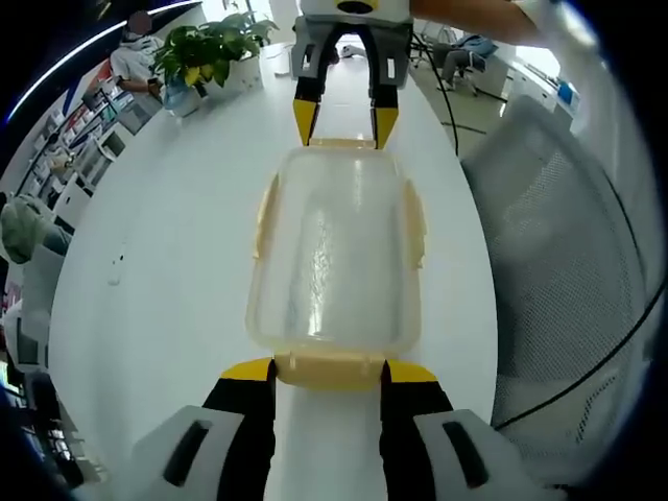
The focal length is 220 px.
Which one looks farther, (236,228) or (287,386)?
(236,228)

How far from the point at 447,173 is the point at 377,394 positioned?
11.87 inches

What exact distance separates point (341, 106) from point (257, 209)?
0.296 meters

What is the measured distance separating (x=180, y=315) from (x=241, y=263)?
110 millimetres

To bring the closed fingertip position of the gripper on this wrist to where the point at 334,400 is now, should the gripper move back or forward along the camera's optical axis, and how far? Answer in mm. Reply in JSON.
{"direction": "forward", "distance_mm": 52}

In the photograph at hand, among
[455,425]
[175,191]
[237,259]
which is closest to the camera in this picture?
[455,425]

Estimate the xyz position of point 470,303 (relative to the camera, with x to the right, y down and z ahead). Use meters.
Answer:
(0.150, 0.049, 0.201)

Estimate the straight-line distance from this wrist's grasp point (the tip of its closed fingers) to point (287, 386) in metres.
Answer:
0.104

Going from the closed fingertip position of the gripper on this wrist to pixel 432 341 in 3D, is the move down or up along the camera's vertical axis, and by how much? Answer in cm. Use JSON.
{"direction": "down", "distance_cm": 3.2}

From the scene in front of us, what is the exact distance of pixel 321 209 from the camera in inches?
6.26

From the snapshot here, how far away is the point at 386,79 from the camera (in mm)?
137

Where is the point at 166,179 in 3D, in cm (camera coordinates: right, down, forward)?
(-35.7, -17.1, 35.6)

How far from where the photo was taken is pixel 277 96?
447 mm

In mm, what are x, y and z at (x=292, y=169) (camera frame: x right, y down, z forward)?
(-33, -75, 175)

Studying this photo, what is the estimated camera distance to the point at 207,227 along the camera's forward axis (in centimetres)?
27.8

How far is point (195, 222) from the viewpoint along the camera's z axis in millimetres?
285

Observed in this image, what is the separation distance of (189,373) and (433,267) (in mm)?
306

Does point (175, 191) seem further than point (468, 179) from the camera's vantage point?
Yes

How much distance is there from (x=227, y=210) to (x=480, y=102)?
10.460 ft

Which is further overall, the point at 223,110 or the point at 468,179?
the point at 223,110

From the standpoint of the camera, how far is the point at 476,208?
0.251m

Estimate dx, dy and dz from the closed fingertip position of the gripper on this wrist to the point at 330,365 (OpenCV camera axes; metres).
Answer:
(0.002, 0.007, -0.016)

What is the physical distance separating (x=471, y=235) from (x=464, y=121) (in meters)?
2.208

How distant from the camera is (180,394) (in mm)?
182

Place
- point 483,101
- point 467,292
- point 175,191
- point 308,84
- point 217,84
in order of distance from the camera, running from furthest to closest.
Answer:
point 483,101 → point 217,84 → point 175,191 → point 467,292 → point 308,84

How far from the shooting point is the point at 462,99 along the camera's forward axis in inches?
71.02

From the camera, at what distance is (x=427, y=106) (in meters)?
0.373
